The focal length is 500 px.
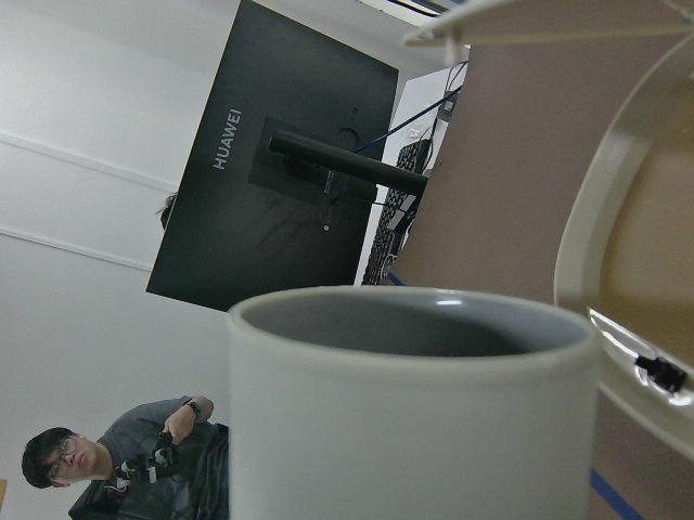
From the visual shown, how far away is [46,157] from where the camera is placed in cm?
234.9

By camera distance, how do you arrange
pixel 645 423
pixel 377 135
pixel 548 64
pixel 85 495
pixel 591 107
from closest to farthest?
1. pixel 645 423
2. pixel 591 107
3. pixel 548 64
4. pixel 377 135
5. pixel 85 495

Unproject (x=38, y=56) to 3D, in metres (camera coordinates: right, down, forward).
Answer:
(-1.406, -0.916, 2.266)

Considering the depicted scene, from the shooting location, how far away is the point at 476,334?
0.178 meters

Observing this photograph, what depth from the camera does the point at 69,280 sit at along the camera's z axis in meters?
2.475

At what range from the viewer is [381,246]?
1.112 m

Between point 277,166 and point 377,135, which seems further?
point 377,135

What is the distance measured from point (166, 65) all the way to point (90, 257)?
1.005 m

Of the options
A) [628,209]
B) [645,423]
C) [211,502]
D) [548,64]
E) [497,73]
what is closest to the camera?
[645,423]

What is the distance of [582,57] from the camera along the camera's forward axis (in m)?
0.460

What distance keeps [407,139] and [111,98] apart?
1.801 m

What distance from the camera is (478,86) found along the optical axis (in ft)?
2.171

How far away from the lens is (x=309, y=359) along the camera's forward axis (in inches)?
3.95

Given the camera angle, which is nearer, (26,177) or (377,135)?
(377,135)

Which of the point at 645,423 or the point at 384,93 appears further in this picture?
the point at 384,93

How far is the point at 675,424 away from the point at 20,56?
2.798 meters

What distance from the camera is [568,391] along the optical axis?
11.7 cm

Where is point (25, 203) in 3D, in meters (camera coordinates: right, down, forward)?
(-1.526, -0.261, 2.363)

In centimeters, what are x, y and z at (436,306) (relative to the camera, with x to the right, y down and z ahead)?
(3.2, 1.7, 18.1)

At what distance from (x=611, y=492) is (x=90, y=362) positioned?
2.731 m

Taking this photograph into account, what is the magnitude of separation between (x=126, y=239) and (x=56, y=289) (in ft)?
1.356

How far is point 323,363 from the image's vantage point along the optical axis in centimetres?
9.8

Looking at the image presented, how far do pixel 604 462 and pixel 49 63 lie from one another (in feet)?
8.819
